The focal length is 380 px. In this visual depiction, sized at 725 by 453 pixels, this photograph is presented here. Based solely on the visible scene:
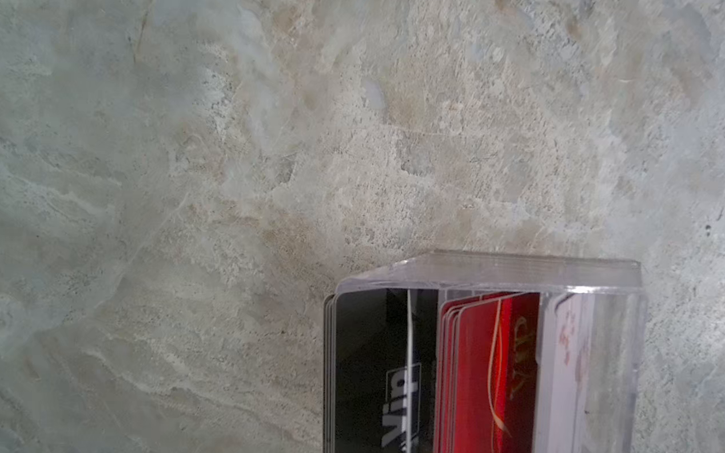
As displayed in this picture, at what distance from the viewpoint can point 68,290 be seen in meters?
0.24

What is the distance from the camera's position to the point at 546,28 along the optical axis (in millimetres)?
159

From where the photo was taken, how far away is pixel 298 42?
0.629 ft

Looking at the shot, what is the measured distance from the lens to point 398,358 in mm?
128

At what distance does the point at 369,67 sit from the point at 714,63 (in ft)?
0.47

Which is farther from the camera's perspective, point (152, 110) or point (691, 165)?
point (152, 110)

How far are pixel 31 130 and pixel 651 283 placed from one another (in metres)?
0.33

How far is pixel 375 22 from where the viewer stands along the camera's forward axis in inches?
7.09

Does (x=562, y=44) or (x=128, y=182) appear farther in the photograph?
(x=128, y=182)

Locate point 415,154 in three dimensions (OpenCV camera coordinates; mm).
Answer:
(26, -31, 179)

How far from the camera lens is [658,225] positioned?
15.0cm

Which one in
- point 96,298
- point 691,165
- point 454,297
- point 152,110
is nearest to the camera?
point 454,297

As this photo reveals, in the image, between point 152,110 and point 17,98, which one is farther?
point 17,98

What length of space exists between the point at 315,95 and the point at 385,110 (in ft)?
0.12

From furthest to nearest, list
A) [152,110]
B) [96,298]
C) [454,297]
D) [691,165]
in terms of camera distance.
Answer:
[96,298]
[152,110]
[691,165]
[454,297]

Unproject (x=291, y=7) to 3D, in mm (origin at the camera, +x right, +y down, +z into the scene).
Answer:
(-32, -97, 192)

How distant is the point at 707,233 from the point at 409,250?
128mm

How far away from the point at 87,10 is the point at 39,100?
0.06 meters

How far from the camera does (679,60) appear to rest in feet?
0.47

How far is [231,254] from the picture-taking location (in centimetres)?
21.1

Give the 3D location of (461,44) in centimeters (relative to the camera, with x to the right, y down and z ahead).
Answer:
(4.5, -7.5, 16.9)

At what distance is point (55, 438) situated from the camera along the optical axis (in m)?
0.26

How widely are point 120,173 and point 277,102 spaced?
0.10 meters
